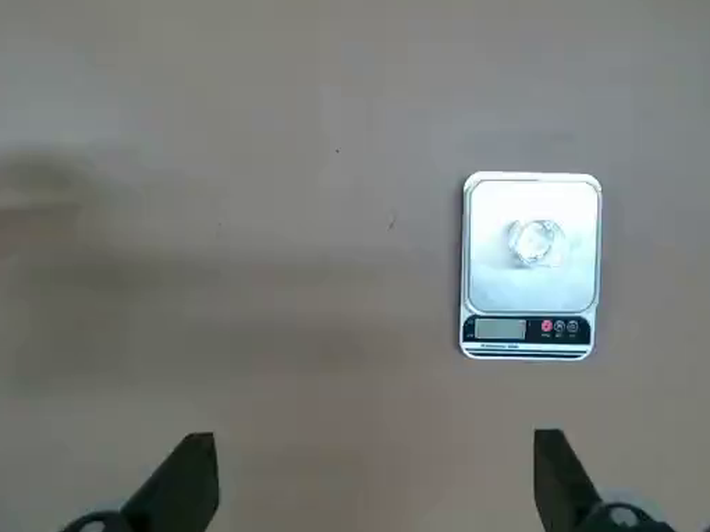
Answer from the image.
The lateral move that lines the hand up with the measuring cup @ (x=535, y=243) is 13.8 centimeters to the right.
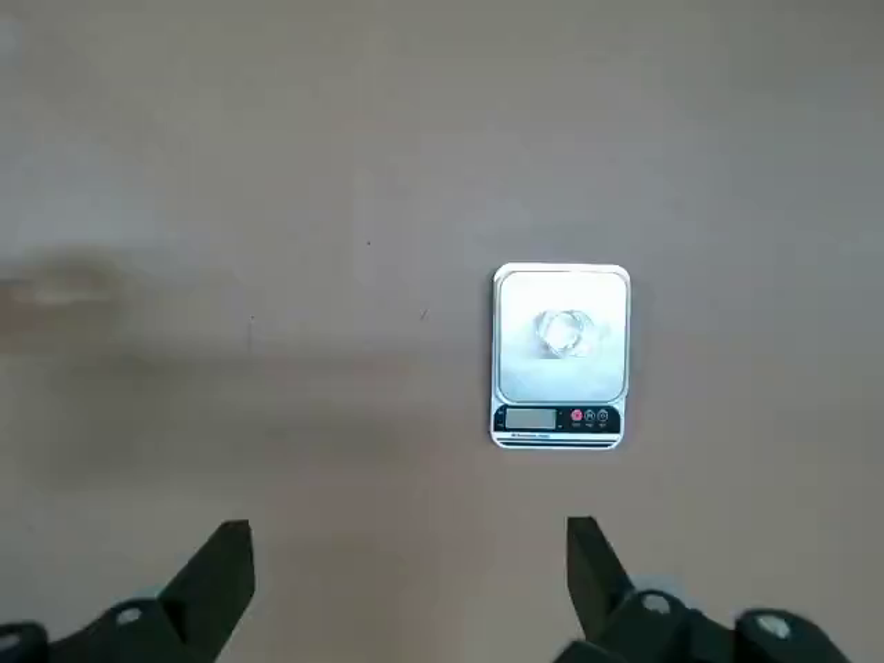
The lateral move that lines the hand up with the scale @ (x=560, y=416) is 13.3 centimeters to the right.
